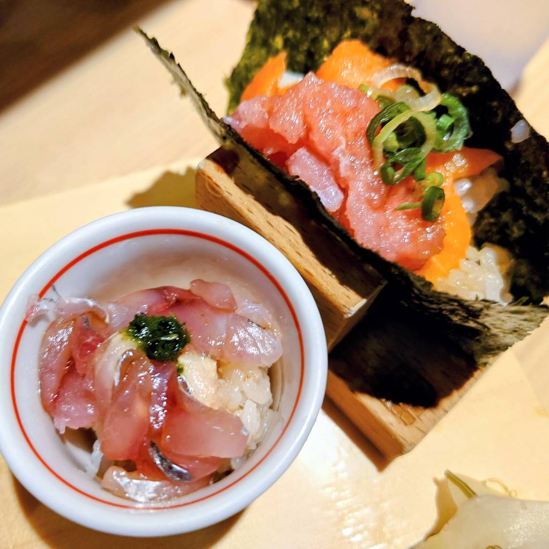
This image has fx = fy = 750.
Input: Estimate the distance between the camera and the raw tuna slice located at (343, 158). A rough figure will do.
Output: Maybe 17 cm.
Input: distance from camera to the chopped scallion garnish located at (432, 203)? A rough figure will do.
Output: That's 18 cm.
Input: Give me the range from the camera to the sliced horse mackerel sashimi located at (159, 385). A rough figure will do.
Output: The camera is 15 cm from the sliced horse mackerel sashimi located at (159, 385).
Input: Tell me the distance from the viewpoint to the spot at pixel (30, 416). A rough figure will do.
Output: 15 cm.
